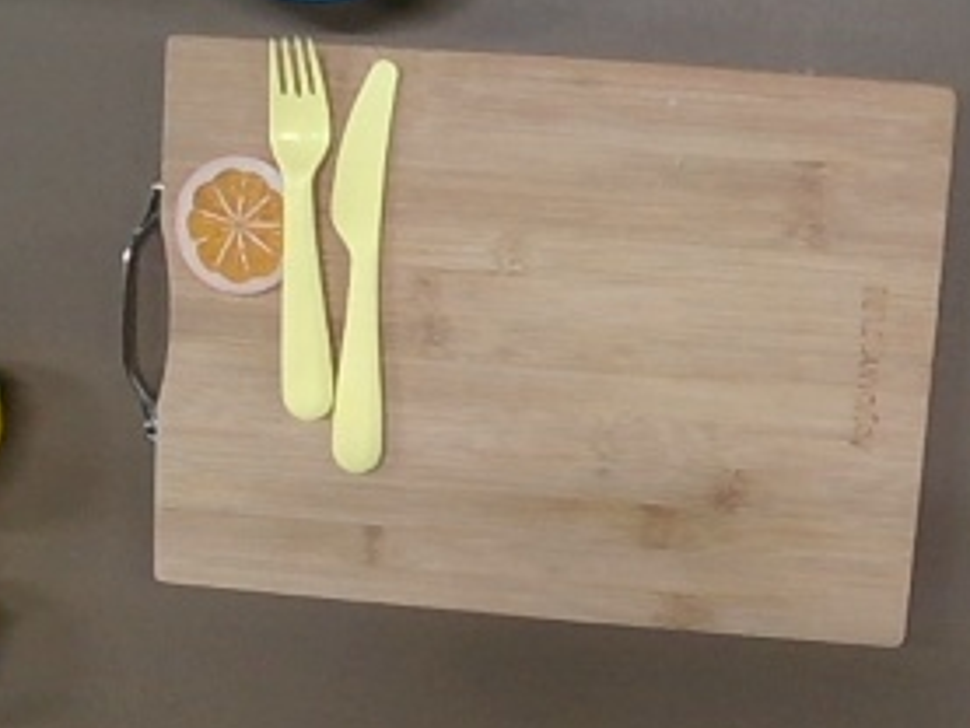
A gripper closing on the orange @ (229, 197) needs an opening of about 5 cm.
The distance from the camera to the wooden cutting board @ (667, 274) is 56 cm.
